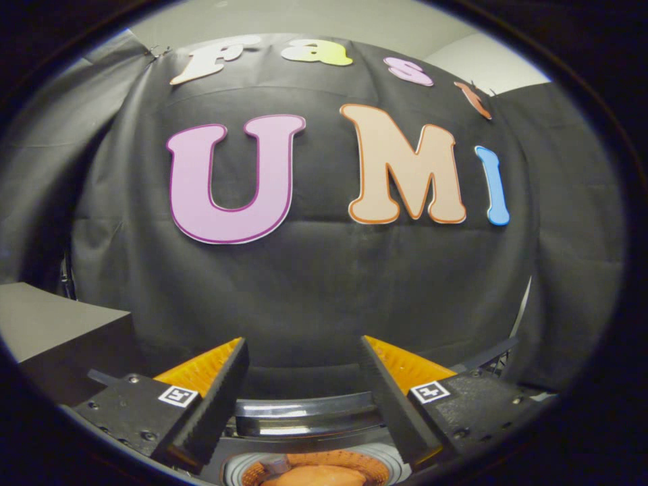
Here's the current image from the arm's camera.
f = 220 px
Input: Work out how far pixel [315, 123] is from the camera's viewpoint. I need it in millimeters.
Output: approximately 407 mm
Input: What's the spatial distance between pixel [280, 90] and pixel [315, 123] in millimeters?
Output: approximately 153 mm
Input: Depth comparison between pixel [440, 268] and pixel [261, 179]: which is farther?
Output: pixel [440, 268]
Input: Given 700 mm, is pixel [364, 167] nearer the camera than that? Yes or no?
Output: yes
Input: How far is pixel [280, 90] from me, looking through this camera in millimeters?
Output: approximately 397 mm
